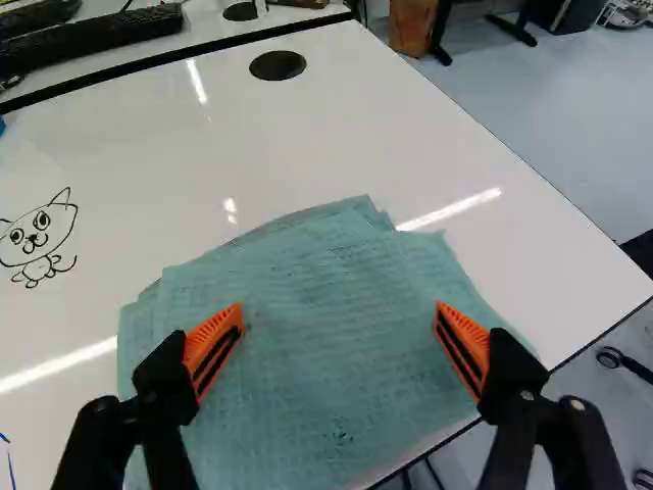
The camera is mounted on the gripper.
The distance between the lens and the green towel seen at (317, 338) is 178mm.
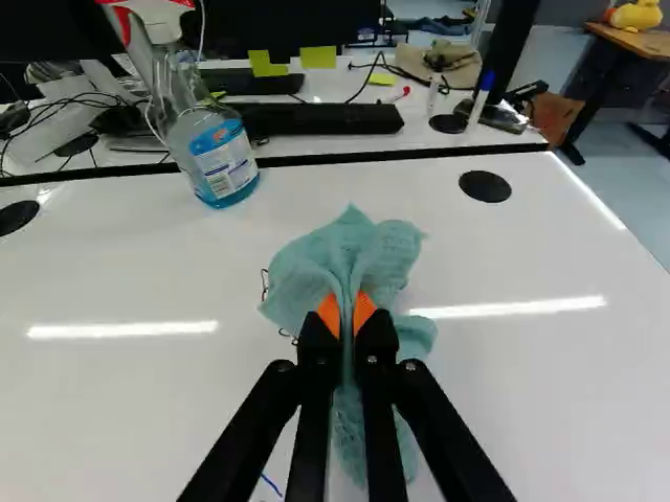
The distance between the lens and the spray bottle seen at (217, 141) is 346mm.
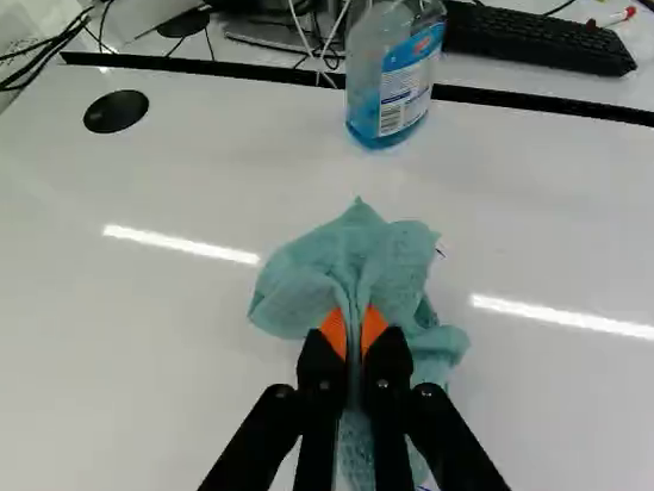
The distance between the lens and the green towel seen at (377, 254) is 154mm.
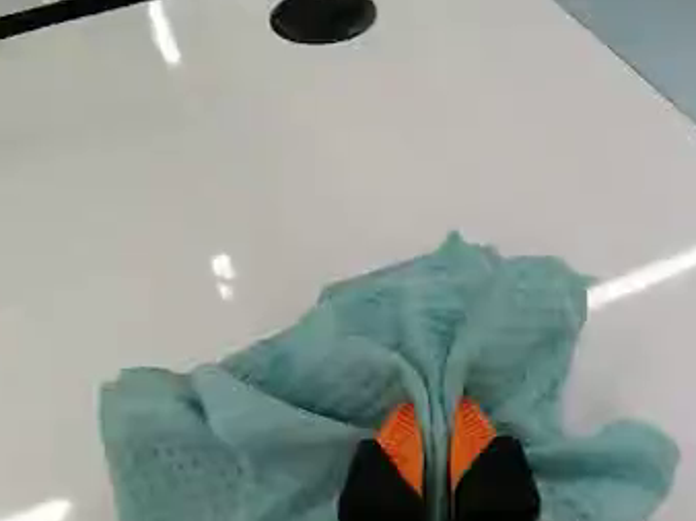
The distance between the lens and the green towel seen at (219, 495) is 199mm.
